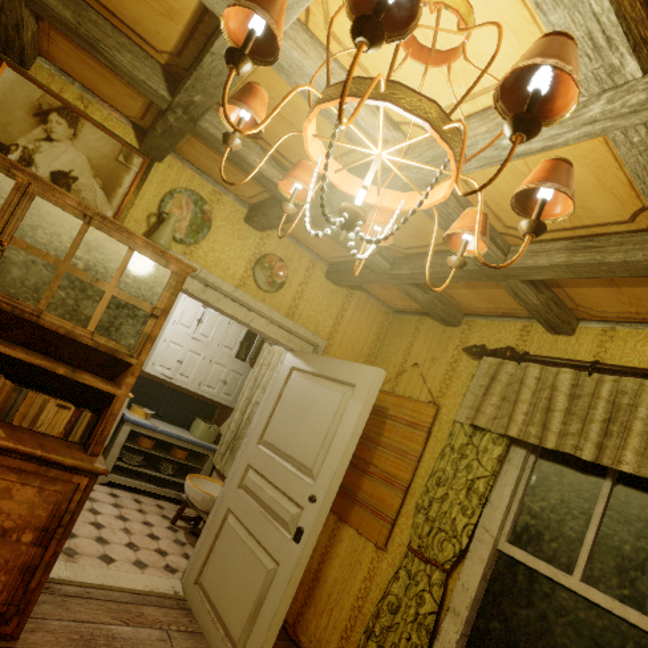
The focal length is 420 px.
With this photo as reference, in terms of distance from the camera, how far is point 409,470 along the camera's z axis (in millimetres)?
3175

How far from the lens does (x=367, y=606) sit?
2.93m

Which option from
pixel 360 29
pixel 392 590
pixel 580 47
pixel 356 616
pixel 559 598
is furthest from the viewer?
pixel 356 616

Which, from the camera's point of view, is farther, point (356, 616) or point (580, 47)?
point (356, 616)

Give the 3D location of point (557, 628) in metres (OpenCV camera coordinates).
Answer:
(1.21, 1.60, 2.23)

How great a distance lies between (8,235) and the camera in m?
2.01

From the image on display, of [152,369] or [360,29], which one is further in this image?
[152,369]

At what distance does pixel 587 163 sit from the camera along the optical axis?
169cm

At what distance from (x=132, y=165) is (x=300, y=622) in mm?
3617

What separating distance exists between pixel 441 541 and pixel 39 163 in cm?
334

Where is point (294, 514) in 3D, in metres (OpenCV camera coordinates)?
(-0.20, 1.22, 2.64)

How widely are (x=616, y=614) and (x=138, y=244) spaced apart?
10.1 ft

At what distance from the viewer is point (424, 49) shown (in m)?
1.48

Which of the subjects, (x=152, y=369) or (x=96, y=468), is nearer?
(x=96, y=468)

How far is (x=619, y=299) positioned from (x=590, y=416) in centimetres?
65

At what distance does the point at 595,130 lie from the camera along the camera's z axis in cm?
139

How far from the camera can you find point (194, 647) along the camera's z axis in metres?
2.59

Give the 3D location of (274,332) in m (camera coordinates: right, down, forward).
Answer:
(-0.41, 0.08, 3.39)

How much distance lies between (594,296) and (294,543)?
7.38 feet

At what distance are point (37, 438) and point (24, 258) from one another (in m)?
0.96

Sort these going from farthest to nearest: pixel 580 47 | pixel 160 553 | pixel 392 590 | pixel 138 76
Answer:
pixel 160 553
pixel 392 590
pixel 138 76
pixel 580 47

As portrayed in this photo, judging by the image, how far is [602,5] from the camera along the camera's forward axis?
3.60ft

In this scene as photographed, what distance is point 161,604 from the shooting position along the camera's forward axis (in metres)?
2.87
